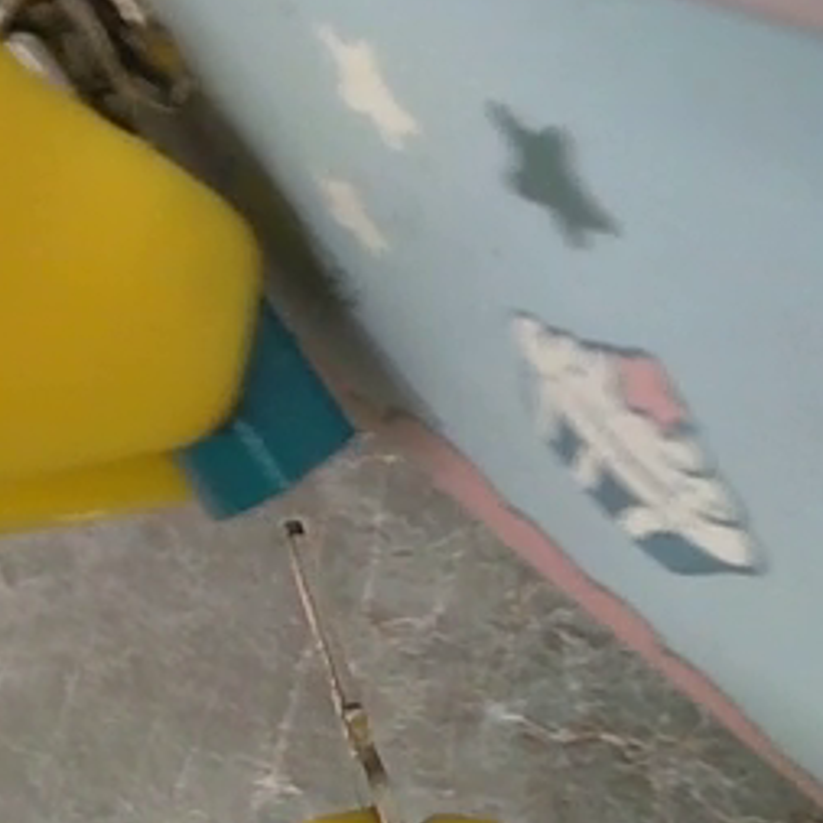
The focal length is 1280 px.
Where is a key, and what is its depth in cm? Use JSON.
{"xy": [333, 658], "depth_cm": 17.3}
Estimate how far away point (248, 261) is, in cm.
8.3
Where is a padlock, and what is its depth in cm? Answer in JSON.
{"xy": [261, 431], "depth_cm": 8.7}
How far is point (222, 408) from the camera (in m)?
0.083
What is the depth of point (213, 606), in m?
0.197
